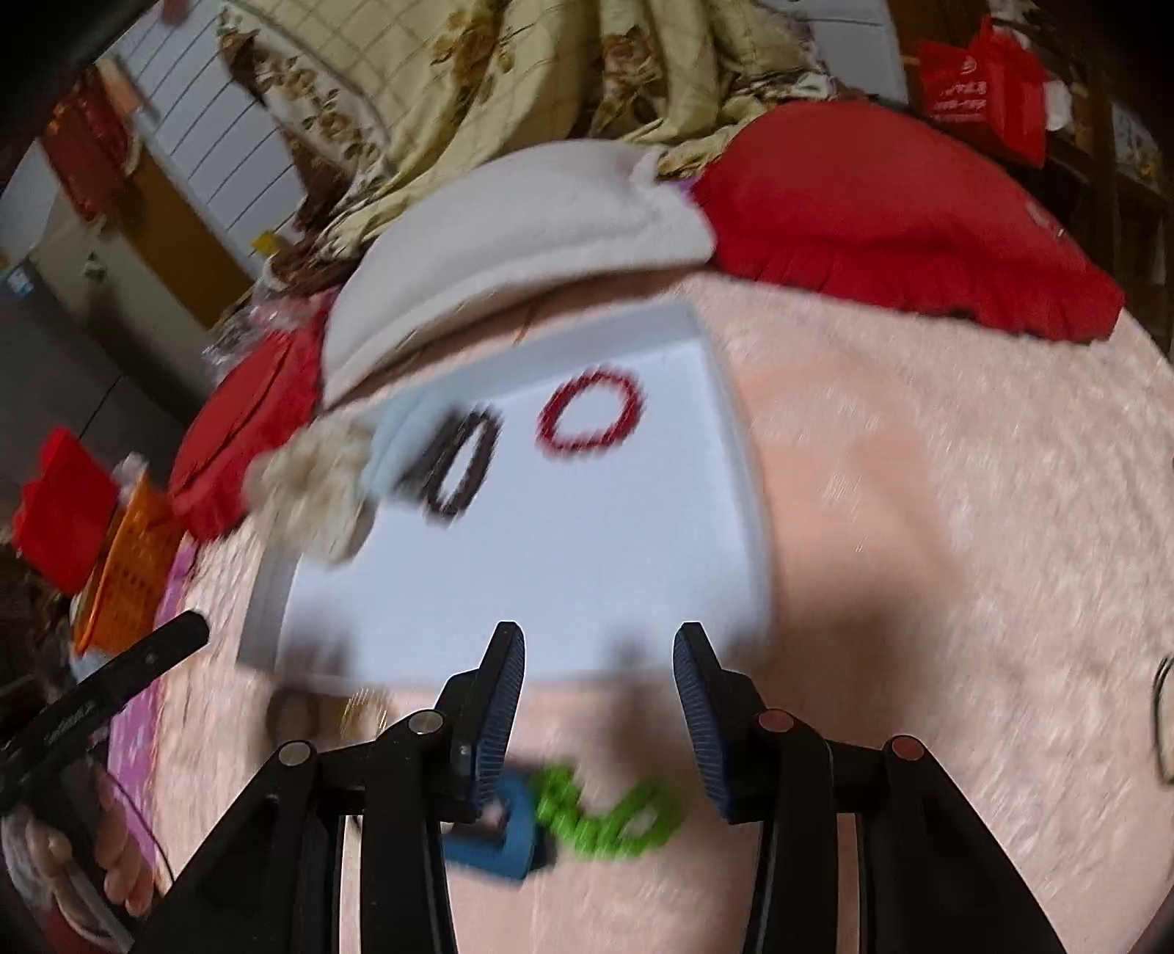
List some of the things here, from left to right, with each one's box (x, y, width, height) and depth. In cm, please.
- red pillow: [169, 304, 160, 237], 36.9 cm
- white tray: [238, 304, 533, 387], 21.4 cm
- cream scrunchie: [244, 415, 127, 148], 29.3 cm
- white pillow: [323, 140, 391, 264], 28.4 cm
- dark brown bead bracelet: [423, 409, 78, 111], 28.3 cm
- green scrunchie: [531, 765, 152, 93], 15.7 cm
- red bead bracelet: [537, 368, 106, 87], 26.0 cm

